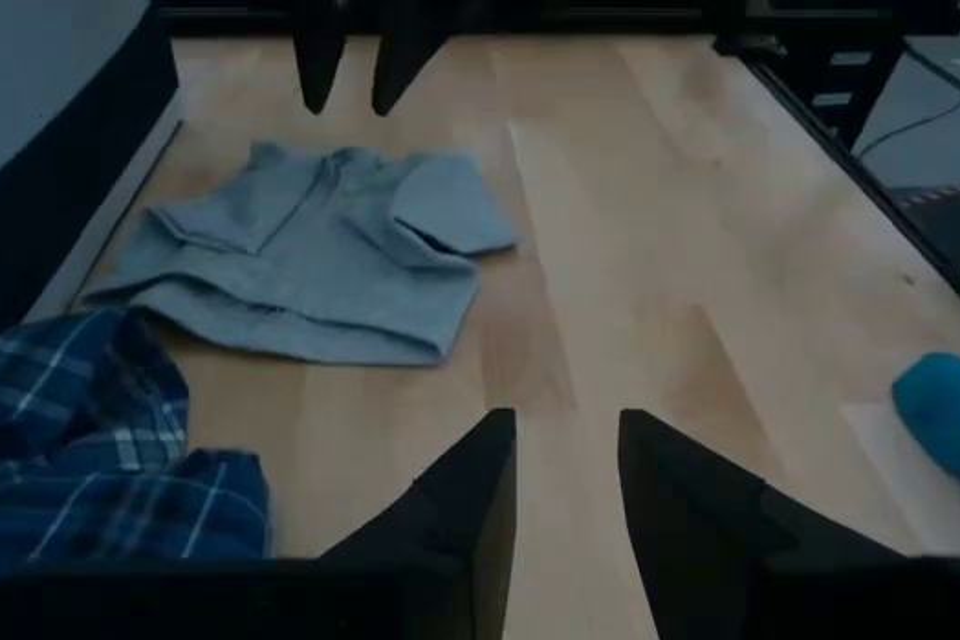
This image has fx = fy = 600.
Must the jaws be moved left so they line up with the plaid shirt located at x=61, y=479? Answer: yes
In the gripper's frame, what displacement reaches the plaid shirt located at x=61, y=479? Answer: left by 5.9 inches, down by 1.8 inches, forward by 2.2 inches
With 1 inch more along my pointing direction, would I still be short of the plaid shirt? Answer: yes
